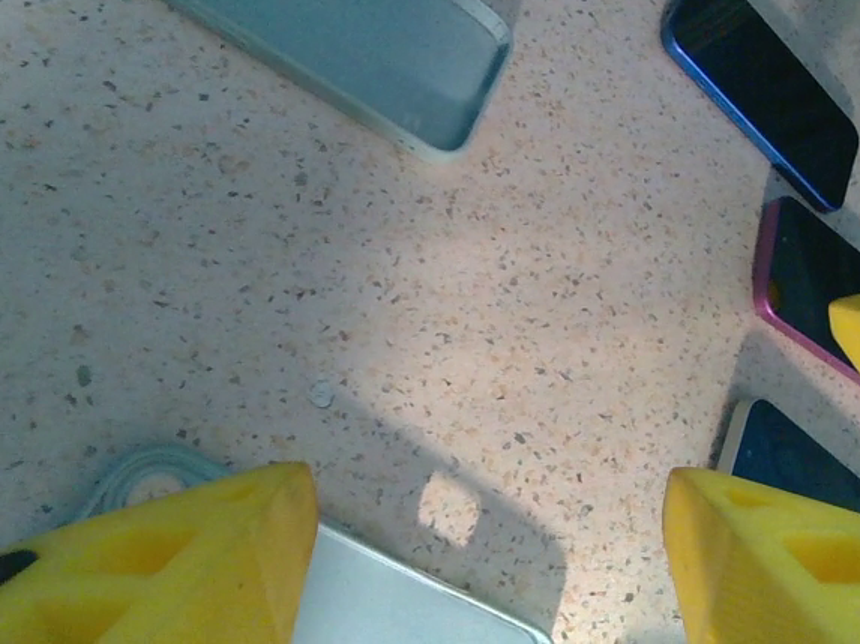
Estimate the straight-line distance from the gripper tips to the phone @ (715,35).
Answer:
29.4 cm
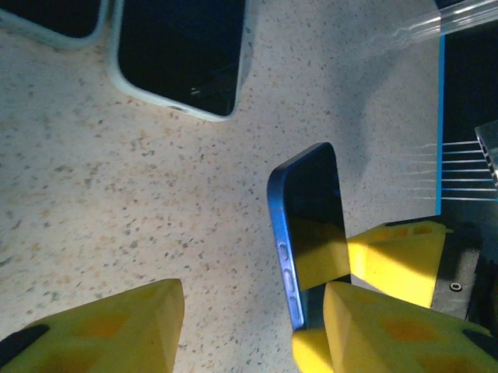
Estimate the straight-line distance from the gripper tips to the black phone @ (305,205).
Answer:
5.8 cm
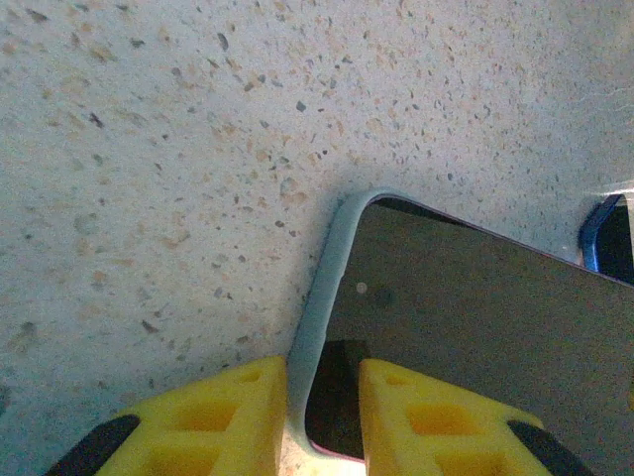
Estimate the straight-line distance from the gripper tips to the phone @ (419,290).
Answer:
4.3 cm
